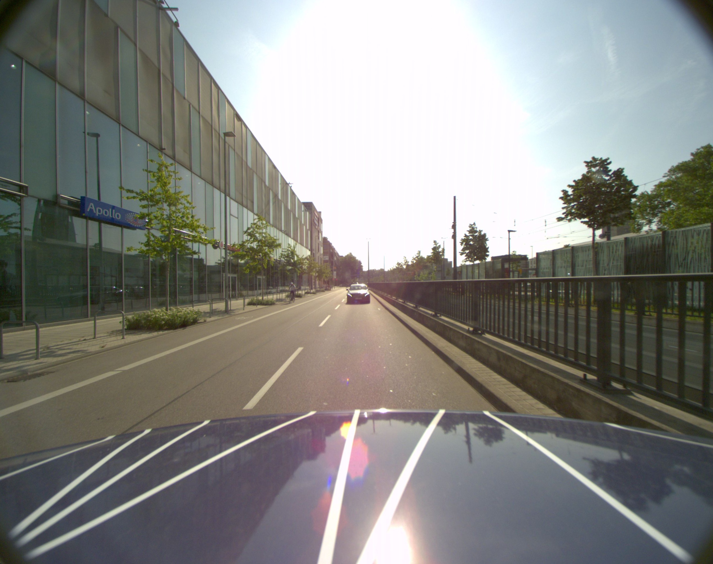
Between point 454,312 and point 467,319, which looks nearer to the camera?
point 467,319

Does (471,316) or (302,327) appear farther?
(302,327)

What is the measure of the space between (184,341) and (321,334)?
4.24m

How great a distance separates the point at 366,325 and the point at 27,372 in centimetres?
857

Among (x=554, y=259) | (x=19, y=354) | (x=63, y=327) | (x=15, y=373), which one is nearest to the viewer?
(x=15, y=373)

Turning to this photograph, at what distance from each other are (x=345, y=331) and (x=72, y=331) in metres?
9.94

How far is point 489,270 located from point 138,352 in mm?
21536

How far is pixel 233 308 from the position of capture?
1722 centimetres

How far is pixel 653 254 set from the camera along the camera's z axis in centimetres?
887

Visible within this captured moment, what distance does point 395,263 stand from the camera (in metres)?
59.6

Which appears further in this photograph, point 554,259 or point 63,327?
point 554,259

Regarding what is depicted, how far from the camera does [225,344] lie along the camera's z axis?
24.1ft

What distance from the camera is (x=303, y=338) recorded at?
25.4ft

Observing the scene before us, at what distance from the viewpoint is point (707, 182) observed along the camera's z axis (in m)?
29.6

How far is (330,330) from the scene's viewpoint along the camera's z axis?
9.00 m

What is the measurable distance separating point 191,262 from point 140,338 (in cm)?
985

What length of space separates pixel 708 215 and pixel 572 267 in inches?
1173

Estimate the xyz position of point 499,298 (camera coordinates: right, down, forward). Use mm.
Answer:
(2165, 217, 3832)

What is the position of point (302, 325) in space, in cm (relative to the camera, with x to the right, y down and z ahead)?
(-225, 165, 1013)

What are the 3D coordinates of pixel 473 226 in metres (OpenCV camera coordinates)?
(9.20, -4.64, 19.85)

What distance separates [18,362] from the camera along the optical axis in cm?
582

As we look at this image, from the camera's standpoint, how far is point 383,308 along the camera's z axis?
15.7 metres

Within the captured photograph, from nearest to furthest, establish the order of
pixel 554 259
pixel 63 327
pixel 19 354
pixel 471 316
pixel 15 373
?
pixel 471 316
pixel 15 373
pixel 19 354
pixel 63 327
pixel 554 259
